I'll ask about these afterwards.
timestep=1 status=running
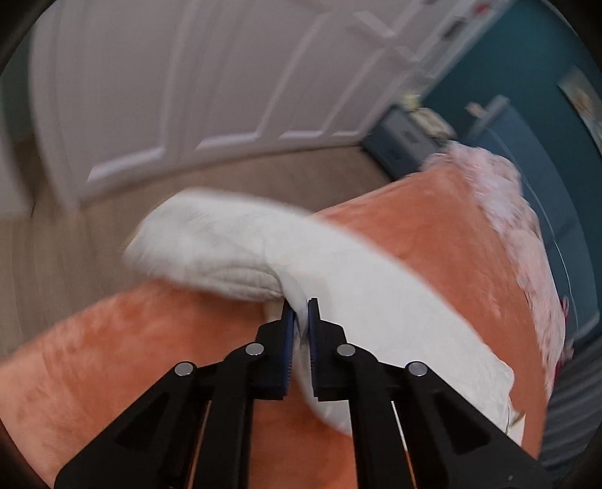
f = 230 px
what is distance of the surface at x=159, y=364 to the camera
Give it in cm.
11.3
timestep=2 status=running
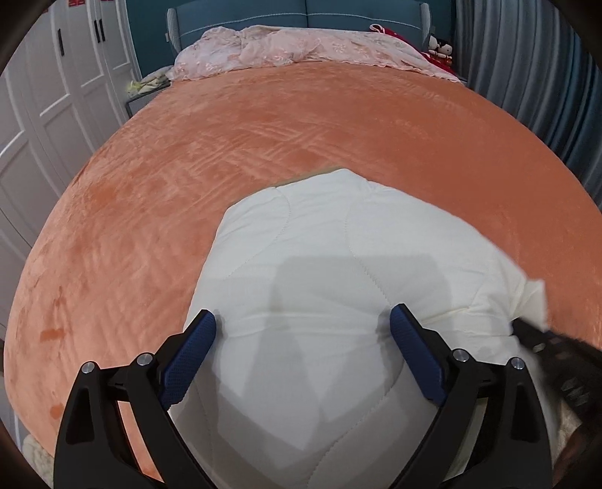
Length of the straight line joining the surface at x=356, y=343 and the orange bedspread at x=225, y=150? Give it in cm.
35.5
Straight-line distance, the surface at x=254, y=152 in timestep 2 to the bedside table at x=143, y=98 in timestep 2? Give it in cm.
161.9
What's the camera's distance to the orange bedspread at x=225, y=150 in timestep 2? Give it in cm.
35.0
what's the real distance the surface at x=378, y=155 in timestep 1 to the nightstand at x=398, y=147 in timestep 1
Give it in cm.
16.2
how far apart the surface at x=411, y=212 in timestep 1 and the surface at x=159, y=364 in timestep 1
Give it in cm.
38.8
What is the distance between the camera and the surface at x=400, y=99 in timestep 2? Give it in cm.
52.0
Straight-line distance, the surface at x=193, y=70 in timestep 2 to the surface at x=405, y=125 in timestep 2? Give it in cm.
115.9
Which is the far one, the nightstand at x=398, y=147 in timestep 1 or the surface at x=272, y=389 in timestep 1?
nightstand at x=398, y=147 in timestep 1
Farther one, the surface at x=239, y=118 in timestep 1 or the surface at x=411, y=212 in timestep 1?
surface at x=239, y=118 in timestep 1
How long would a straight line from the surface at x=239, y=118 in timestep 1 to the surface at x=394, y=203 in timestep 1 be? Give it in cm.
64.5
